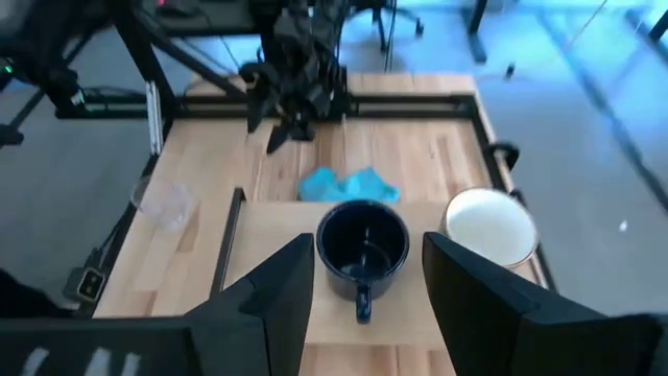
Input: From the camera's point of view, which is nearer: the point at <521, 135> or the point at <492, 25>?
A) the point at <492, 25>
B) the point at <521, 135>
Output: B
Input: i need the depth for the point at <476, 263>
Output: 0.3 feet.
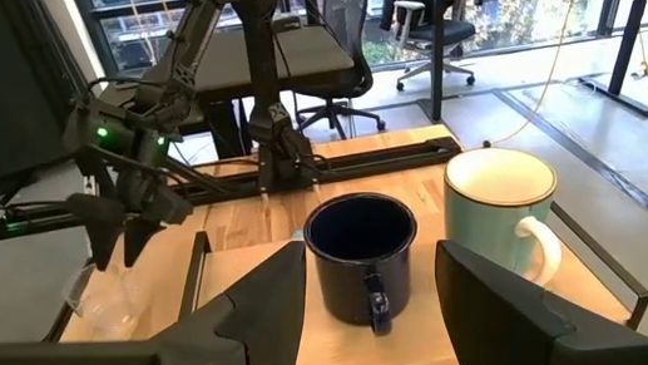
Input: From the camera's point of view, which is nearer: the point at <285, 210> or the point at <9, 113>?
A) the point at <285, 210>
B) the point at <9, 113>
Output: A
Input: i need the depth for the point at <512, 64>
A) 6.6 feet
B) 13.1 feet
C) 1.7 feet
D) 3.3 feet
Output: B
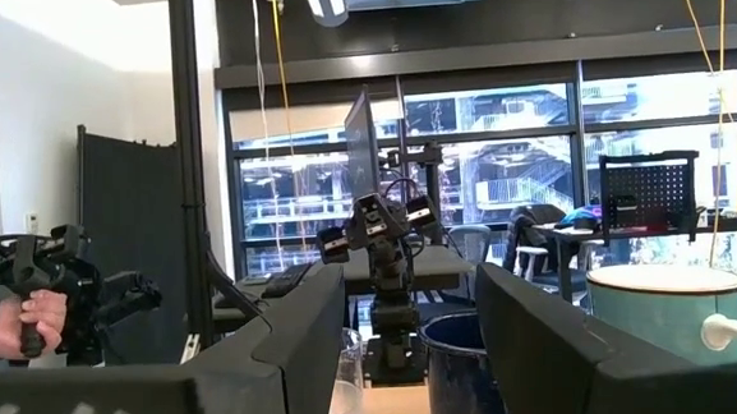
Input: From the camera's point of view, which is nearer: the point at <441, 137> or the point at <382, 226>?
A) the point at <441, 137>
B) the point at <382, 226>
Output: B
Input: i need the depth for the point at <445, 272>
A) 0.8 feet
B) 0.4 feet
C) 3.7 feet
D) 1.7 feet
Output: C
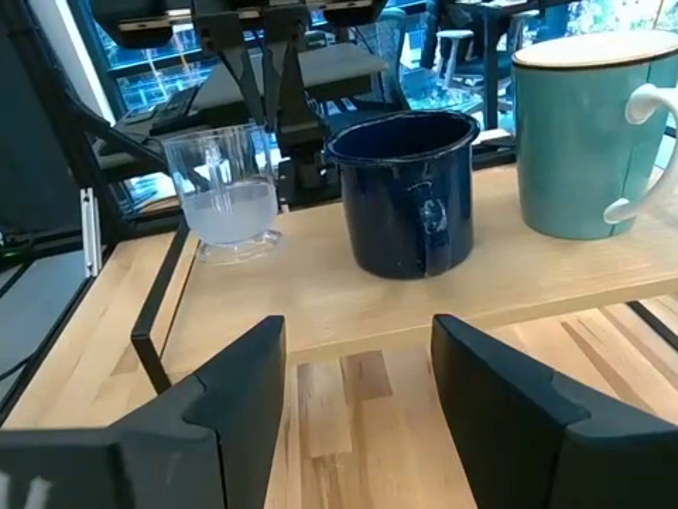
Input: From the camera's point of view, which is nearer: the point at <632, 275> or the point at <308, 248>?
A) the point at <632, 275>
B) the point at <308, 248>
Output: A
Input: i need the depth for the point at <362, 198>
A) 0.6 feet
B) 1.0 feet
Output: B
